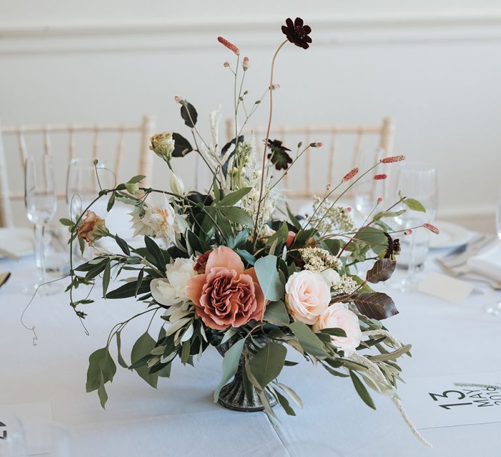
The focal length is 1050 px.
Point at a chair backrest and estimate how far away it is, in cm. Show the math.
Pixel: (327, 155)
Edges: (227, 140), (392, 143)
Span in the image = sqrt((392 - 227)^2 + (143 - 140)^2) = 165 px
Physical span: about 45.8 cm
Depth = focal length * physical span / span in the image = 1050 * 45.8 / 165 = 291.5 cm
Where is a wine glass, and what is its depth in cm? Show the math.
Pixel: (40, 210)
Edges: (38, 157), (41, 292)
Span in the image = sqrt((41 - 38)^2 + (292 - 157)^2) = 135 px
Physical span: about 21.2 cm
Depth = focal length * physical span / span in the image = 1050 * 21.2 / 135 = 164.9 cm
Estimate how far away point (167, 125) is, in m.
2.942
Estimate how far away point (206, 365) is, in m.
1.363
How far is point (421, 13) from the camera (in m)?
3.004
